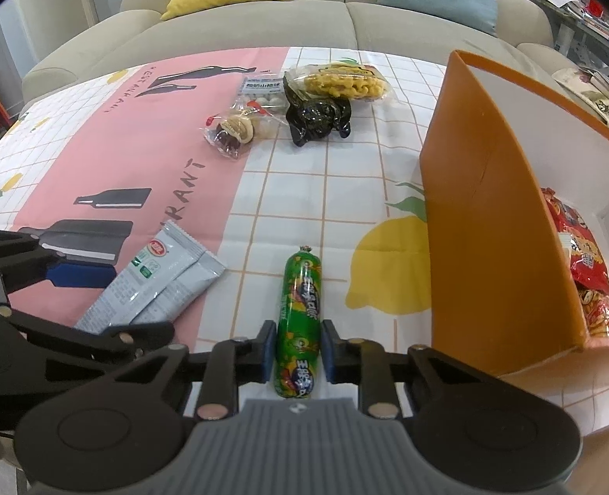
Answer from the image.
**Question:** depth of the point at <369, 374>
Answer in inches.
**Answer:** 2.9 in

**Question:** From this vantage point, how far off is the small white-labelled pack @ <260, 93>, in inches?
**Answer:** 11.4 in

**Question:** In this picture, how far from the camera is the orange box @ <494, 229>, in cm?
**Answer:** 11.0 cm

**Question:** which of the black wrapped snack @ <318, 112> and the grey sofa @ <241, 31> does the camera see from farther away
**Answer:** the grey sofa

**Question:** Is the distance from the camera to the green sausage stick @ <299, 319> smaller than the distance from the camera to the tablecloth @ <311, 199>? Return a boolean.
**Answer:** true

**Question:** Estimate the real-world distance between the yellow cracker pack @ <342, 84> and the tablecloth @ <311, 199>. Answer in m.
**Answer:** 0.134 m

